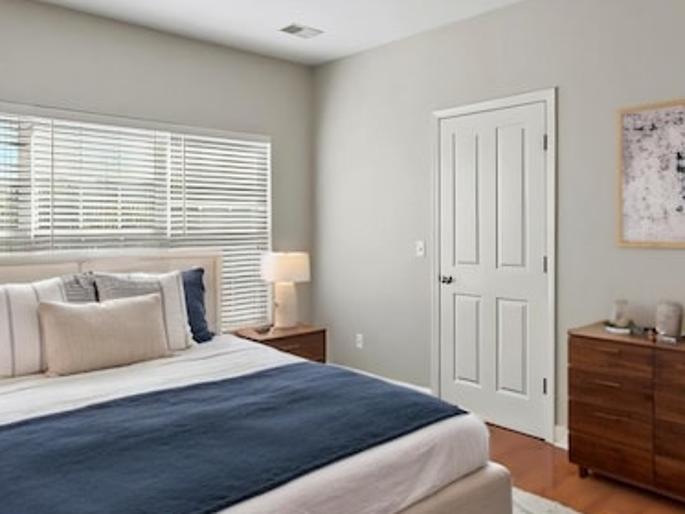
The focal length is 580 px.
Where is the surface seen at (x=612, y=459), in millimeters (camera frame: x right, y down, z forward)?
(1352, 1013, 3043)

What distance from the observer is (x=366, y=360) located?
4.74 metres

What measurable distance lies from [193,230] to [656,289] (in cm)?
304

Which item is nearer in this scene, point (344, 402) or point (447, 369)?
point (344, 402)

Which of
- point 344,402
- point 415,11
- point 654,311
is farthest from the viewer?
point 415,11

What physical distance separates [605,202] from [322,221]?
233 cm

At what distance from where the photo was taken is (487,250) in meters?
3.92

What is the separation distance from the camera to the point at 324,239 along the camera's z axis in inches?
196

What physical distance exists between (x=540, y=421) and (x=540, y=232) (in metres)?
1.18

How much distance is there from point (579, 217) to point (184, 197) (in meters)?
2.69

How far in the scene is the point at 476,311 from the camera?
4.02m

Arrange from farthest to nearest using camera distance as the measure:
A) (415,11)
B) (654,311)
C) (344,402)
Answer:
(415,11), (654,311), (344,402)

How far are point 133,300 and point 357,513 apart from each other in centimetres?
172

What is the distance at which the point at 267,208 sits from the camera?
15.6ft

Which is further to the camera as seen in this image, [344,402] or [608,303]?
[608,303]

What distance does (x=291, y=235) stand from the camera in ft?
16.2

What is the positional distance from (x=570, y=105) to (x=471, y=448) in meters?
2.19

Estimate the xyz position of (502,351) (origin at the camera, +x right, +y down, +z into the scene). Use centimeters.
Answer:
(104, 61, 390)

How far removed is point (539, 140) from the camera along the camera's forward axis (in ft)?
11.8

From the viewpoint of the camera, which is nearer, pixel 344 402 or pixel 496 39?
pixel 344 402

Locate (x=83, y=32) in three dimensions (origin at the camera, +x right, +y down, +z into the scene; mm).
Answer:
(-1679, -1459, 3636)

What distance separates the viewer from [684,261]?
307 centimetres

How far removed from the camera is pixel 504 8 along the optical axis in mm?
3699
